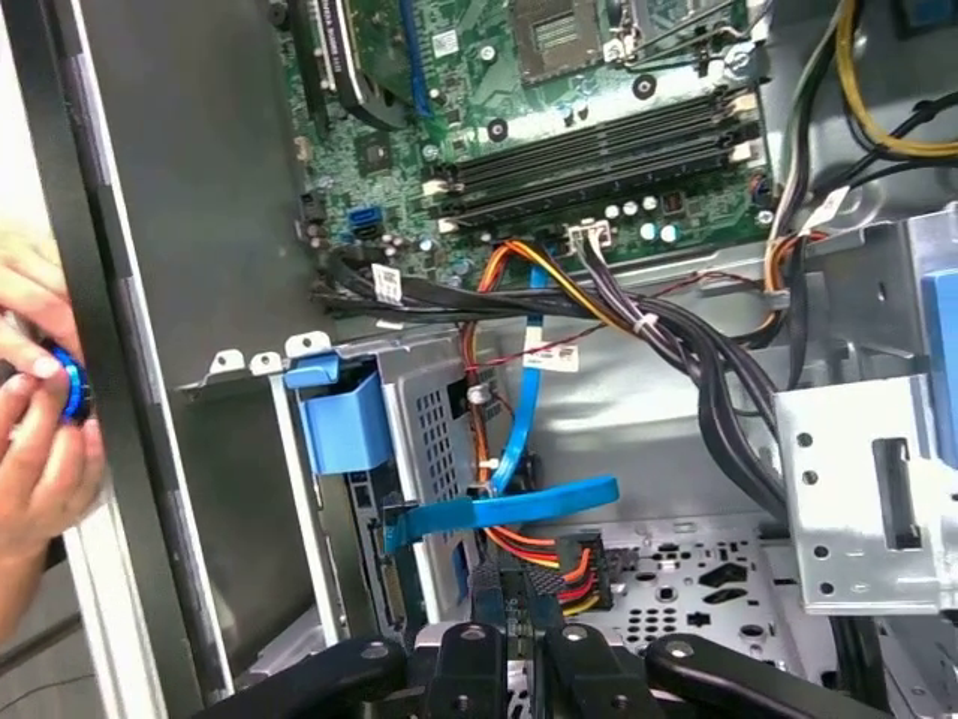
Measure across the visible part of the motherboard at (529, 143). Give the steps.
Actual size ≈ 24.6 cm
Edges: (295, 143), (764, 143)
Size in pixels = 764 - 295 = 469 px
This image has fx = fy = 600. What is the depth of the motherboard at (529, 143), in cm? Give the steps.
Distance = focal length × actual size / size in pixels = 600 × 24.6 / 469 = 31.5 cm
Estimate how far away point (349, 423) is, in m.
0.20
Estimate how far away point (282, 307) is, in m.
0.31
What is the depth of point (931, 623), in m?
0.16
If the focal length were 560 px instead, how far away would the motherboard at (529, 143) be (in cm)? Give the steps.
Distance = focal length × actual size / size in pixels = 560 × 24.6 / 469 = 29.4 cm
